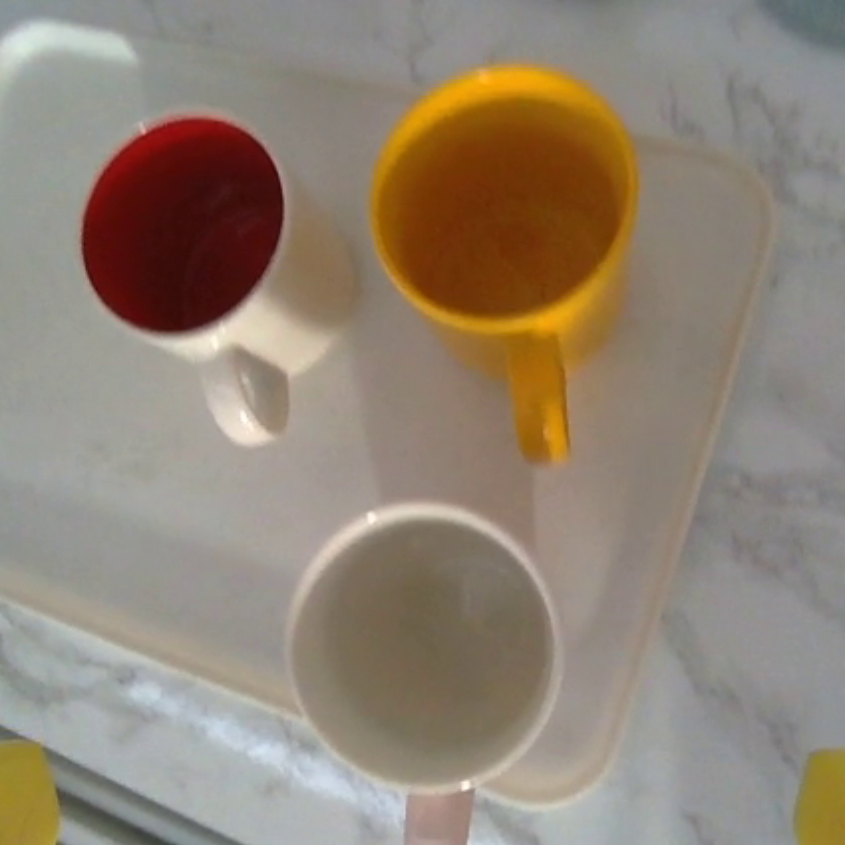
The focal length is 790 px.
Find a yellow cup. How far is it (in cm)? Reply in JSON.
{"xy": [507, 173], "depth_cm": 29.1}
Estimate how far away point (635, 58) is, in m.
0.328
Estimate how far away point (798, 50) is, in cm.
31.4
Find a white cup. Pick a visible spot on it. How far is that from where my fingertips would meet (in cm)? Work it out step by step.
Where the fingertips would meet: pixel (426, 785), depth ≈ 9.3 cm
White cup: pixel (424, 621), depth ≈ 30.7 cm
Ahead = object depth - fingertip depth = 30.7 - 9.3 = 21.4 cm
Right of the fingertips ≈ 0.1 cm
Down from the fingertips ≈ 1.8 cm
Distance = sqrt(ahead^2 + right^2 + down^2) = sqrt(21.4^2 + 0.1^2 + 1.8^2) = 21.5 cm
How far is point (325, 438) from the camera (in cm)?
33.9
